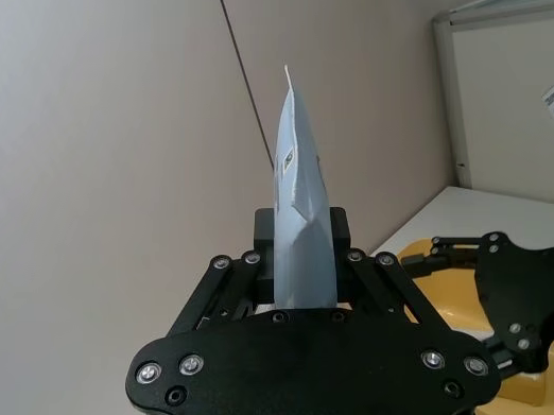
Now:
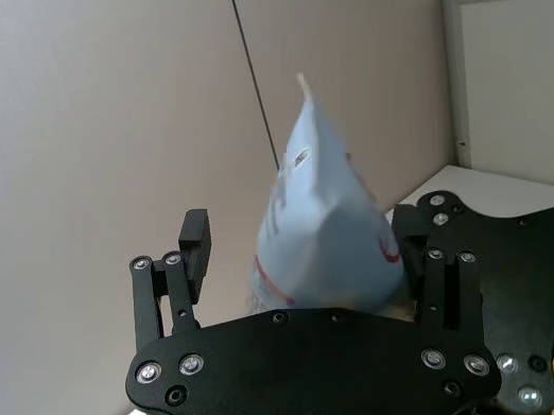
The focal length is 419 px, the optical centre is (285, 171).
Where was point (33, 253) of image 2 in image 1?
[49, 297]
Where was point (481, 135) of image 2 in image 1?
[479, 156]
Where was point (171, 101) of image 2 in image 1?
[178, 141]
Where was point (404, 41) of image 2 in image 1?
[400, 70]
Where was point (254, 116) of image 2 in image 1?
[258, 150]
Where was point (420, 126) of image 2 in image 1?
[420, 150]
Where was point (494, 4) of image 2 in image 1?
[483, 31]
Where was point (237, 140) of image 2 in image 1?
[243, 175]
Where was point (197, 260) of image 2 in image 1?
moved
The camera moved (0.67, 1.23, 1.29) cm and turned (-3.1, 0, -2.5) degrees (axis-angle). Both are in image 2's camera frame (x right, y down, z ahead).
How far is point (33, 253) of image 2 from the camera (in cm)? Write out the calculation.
Same point in image 1: (49, 297)
Lens distortion: small
Corrected for the turn = (49, 297) rotated by (3.1, 0, 2.5) degrees = (48, 262)
Parallax in x = 48 - 33 = 15 px
Pixels from centre = 48 - 285 = -237 px
Depth = (focal length · move right - pixels from centre · move ahead) / parallax = (419 · 0.67 - (-237) · 1.29) / 15 = (280.73 - (-305.73)) / 15 = 586.46 / 15 = 39.1 cm
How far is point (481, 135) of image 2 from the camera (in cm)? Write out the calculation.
Same point in image 1: (479, 156)
Lens distortion: small
Corrected for the turn = (479, 156) rotated by (3.1, 0, 2.5) degrees = (481, 142)
Parallax in y = 142 - 135 = 7 px, too small to triangulate
Depth ≈ 81.0 cm
